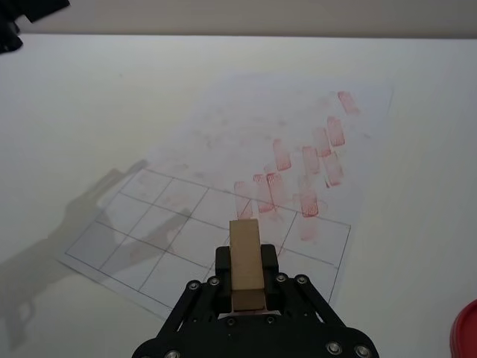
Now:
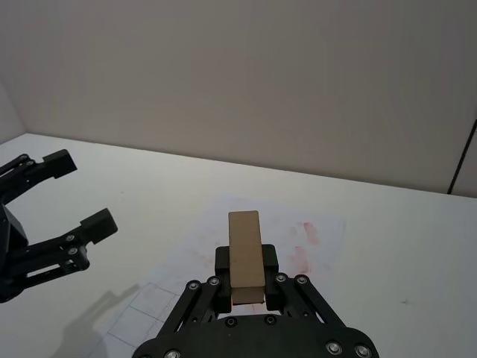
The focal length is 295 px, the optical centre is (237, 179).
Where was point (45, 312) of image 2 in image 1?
[45, 191]
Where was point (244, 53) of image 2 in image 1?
out of view
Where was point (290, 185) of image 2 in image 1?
[321, 57]
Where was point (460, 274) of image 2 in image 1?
out of view
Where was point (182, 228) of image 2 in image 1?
[192, 107]
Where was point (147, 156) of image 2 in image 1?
[153, 43]
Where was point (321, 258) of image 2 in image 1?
[360, 127]
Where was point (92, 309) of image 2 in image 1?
[94, 188]
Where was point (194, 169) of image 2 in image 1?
[206, 52]
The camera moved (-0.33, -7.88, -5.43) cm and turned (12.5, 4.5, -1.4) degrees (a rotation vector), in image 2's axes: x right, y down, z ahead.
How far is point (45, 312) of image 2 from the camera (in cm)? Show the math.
In image 1: (45, 191)
Lens distortion: small
Corrected for the turn = (45, 191) rotated by (-12.5, -4.5, 1.4) degrees = (2, 254)
Parallax in y = 254 - 312 = -58 px
Pixels from centre = 254 - 179 = 75 px
Depth = (focal length * move down - pixels from centre * move ahead) / parallax = (295 * (-7.88) - 75 * (-5.43)) / (-58) = (-2324.6 - (-407.25)) / (-58) = -1917.35 / (-58) = 33.1 cm
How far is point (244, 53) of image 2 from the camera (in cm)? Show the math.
In image 1: out of view, so can't triangulate
Estimated depth ≈ 42.0 cm
